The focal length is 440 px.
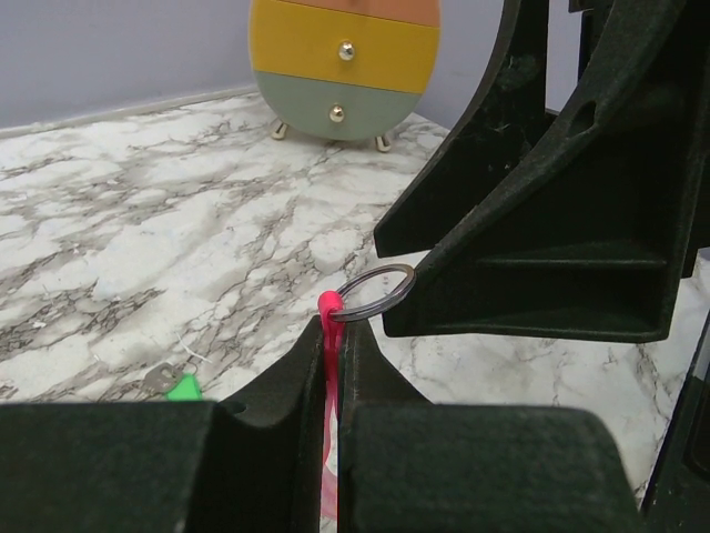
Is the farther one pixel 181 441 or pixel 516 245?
pixel 516 245

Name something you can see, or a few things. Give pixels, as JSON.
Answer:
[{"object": "pink-red key", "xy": [330, 401]}, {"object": "keyring", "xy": [369, 312]}]

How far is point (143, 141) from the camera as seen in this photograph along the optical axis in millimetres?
549

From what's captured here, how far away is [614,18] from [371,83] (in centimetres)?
48.8

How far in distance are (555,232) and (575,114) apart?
32mm

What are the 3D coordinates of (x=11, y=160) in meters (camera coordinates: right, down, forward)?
(-0.383, -0.123, 0.474)

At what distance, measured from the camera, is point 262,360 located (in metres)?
0.34

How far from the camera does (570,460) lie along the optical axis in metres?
0.03

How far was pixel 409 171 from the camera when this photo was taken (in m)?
0.61

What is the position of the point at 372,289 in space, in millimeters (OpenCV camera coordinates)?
(13, 16, 418)

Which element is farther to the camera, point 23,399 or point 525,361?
point 525,361

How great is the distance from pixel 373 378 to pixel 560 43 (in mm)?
692

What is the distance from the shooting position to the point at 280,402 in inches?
3.00

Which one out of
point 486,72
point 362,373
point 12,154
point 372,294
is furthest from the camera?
point 12,154

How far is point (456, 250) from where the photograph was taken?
125 mm

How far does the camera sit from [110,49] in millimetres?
572

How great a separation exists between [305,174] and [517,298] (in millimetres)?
458

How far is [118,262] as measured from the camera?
387mm
